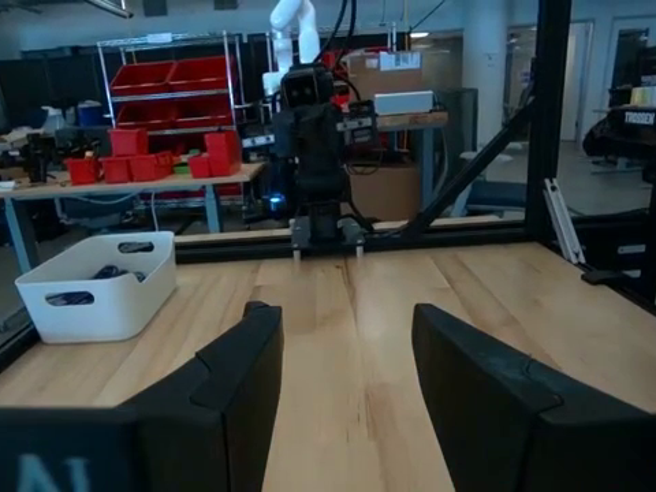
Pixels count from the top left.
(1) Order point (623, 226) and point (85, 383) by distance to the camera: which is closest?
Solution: point (85, 383)
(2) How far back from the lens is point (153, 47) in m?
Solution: 4.25
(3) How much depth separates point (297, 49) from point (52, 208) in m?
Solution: 1.75
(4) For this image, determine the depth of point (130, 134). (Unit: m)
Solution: 2.15
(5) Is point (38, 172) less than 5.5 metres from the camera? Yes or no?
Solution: yes
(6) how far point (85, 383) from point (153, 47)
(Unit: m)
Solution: 4.58
